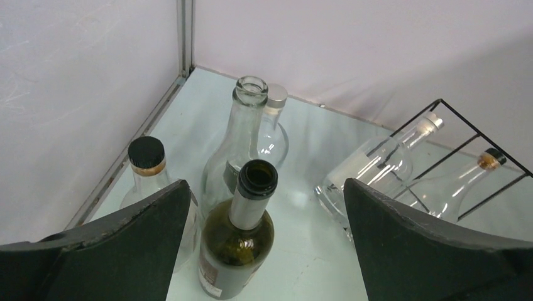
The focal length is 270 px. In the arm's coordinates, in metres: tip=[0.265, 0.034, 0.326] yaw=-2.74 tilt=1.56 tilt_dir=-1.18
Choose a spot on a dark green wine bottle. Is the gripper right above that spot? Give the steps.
Dark green wine bottle: pixel (237, 233)
Where the gripper would land: (236, 255)
Gap right in the image ≈ -0.002 m
Gap up in the image ≈ 0.014 m
Image right, in the arm's axes = (cos(yaw), sin(yaw)) = (cos(-2.74), sin(-2.74)) = (-0.920, -0.391)
Image up, in the arm's axes = (-sin(yaw), cos(yaw)) = (0.391, -0.920)
Move = gap right * image right + gap up * image up = -0.002 * (-0.920, -0.391) + 0.014 * (0.391, -0.920) = (0.007, -0.012) m
Target = tip + move = (0.265, 0.034) + (0.007, -0.012) = (0.272, 0.022) m
Length of the move = sqrt(0.007^2 + (-0.012)^2) = 0.014 m
Lined up (within 0.02 m)? 0.014 < 0.02, so yes
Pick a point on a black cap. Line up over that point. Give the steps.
Black cap: pixel (145, 150)
Where the gripper would land: (236, 255)
Gap right in the image ≈ -0.087 m
Gap up in the image ≈ 0.062 m
Image right, in the arm's axes = (cos(yaw), sin(yaw)) = (cos(-2.74), sin(-2.74)) = (-0.920, -0.391)
Image up, in the arm's axes = (-sin(yaw), cos(yaw)) = (0.391, -0.920)
Move = gap right * image right + gap up * image up = -0.087 * (-0.920, -0.391) + 0.062 * (0.391, -0.920) = (0.104, -0.023) m
Target = tip + move = (0.265, 0.034) + (0.104, -0.023) = (0.369, 0.011) m
Length of the move = sqrt(0.104^2 + (-0.023)^2) = 0.107 m
Lined up to begin with (within 0.02 m)? 0.107 >= 0.02, so no
